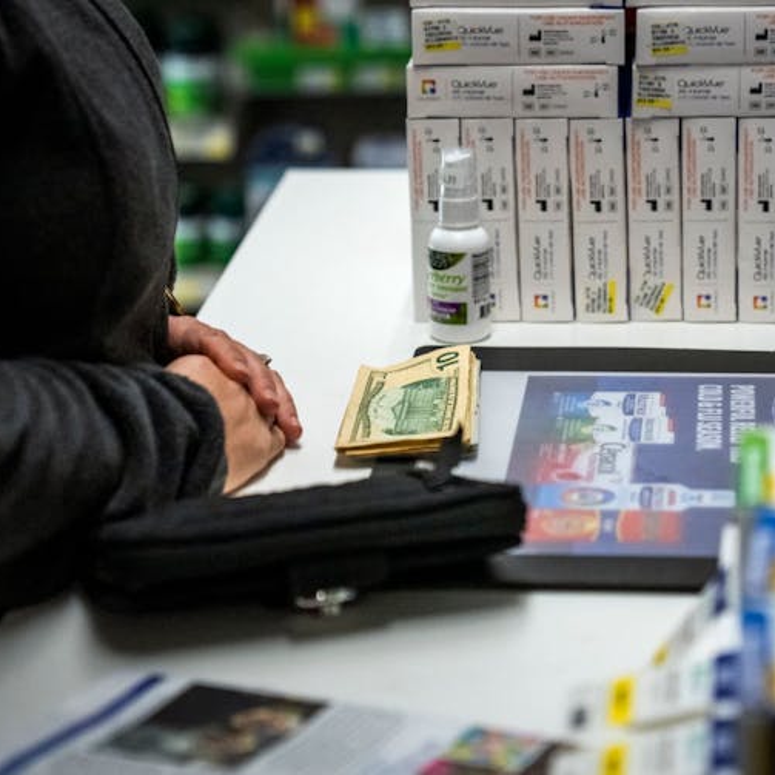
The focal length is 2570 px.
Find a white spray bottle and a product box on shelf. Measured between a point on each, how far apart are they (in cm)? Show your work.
White spray bottle: pixel (459, 256), depth ≈ 162.2 cm
Product box on shelf: pixel (740, 90), depth ≈ 164.8 cm
Difference across the image ≈ 20.9 cm
Depth difference = 164.8 − 162.2 = 2.6 cm
Straight-line distance = √(difference across the image² + depth difference²) = √(20.9² + 2.6²) = 21.1 cm
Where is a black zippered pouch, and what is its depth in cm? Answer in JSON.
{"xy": [304, 544], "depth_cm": 132.2}
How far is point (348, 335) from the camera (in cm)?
169.4
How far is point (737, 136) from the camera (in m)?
1.66
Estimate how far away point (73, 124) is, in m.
1.32
